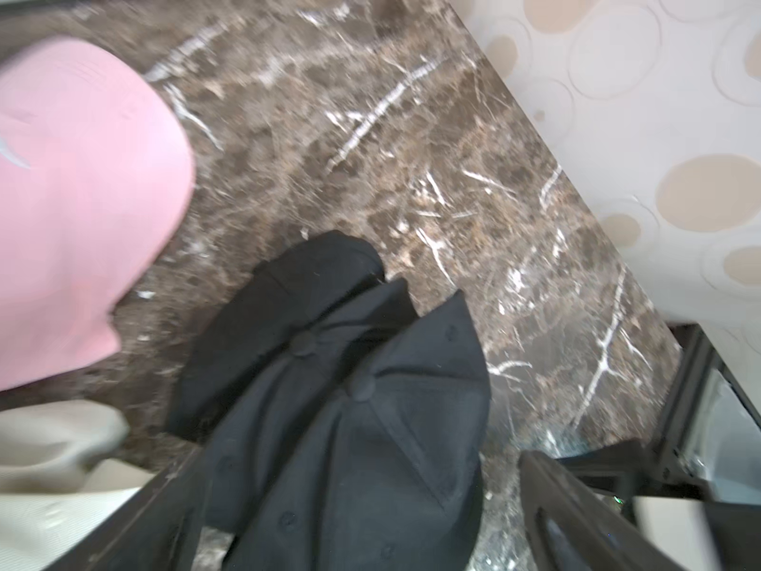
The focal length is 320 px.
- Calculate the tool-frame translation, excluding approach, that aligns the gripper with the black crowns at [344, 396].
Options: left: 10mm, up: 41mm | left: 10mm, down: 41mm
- left: 10mm, down: 41mm
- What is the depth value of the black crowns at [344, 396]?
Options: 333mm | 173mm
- 173mm
